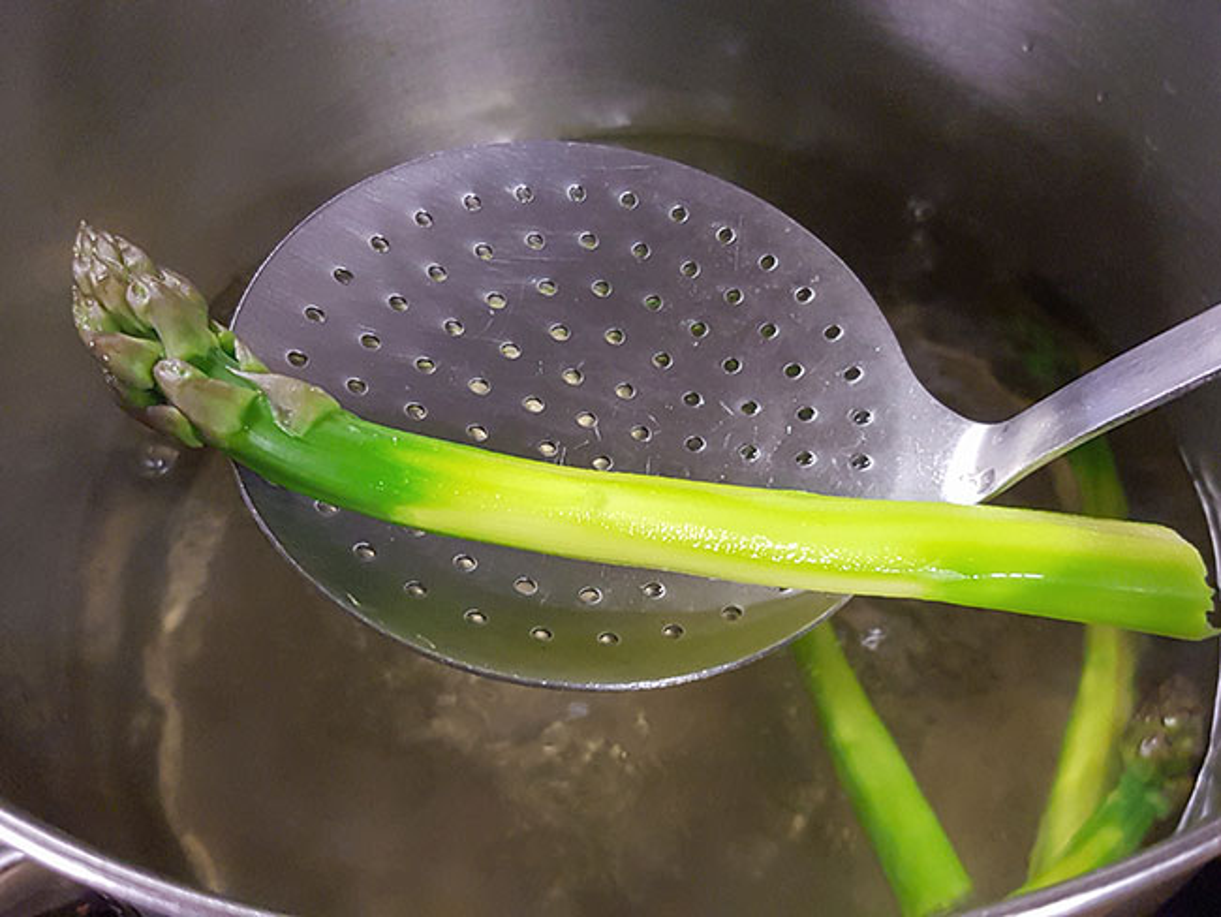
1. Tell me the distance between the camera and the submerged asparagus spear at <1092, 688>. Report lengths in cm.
39.5 centimetres
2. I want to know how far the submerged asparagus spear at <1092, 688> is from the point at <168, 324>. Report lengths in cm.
21.1 centimetres
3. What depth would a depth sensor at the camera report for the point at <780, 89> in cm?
45.0 centimetres
